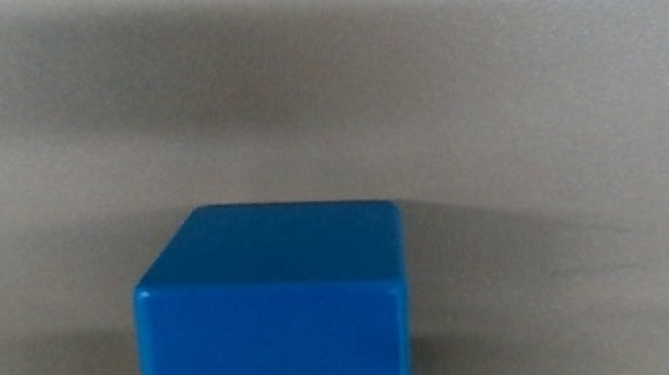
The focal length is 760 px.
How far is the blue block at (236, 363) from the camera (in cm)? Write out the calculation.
Actual size ≈ 5.0 cm
Edges: (141, 367), (407, 358)
Size in pixels = √((407 - 141)² + (367 - 358)²) = 266 px
Distance from the camera = focal length × actual size / size in pixels = 760 × 5.0 / 266 = 14.3 cm
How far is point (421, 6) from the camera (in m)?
0.169
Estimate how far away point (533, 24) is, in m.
0.168
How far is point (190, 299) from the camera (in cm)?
14.0
